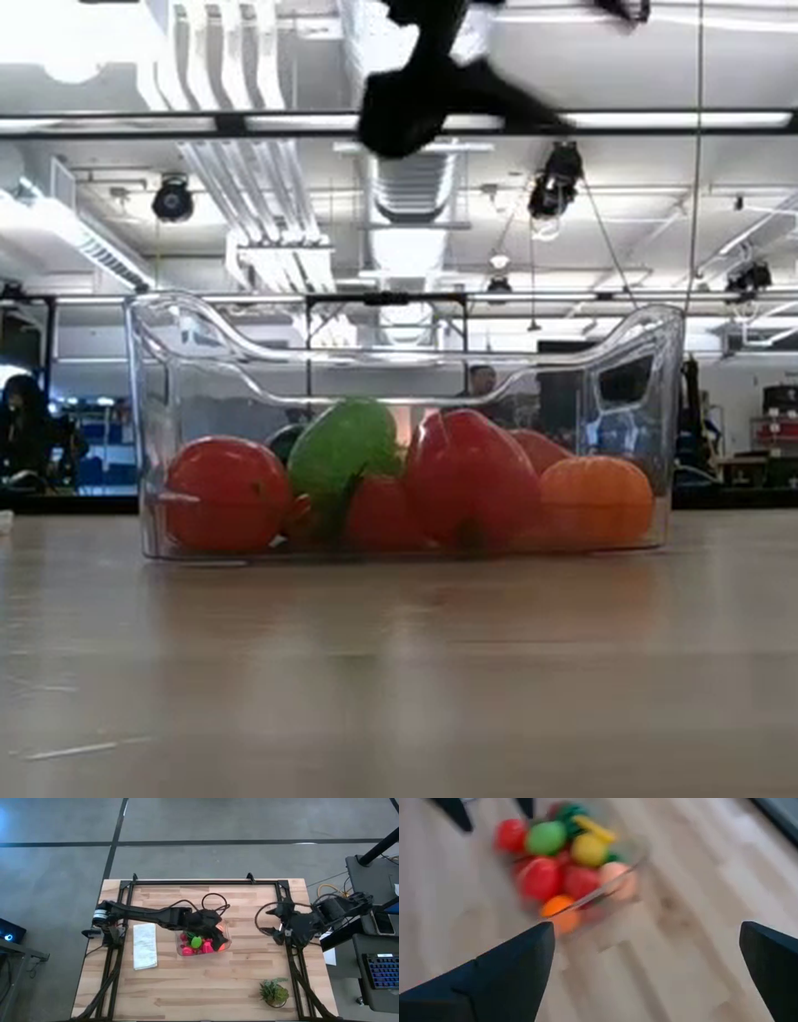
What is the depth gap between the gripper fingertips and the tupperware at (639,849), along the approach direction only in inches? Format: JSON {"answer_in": 14.5}
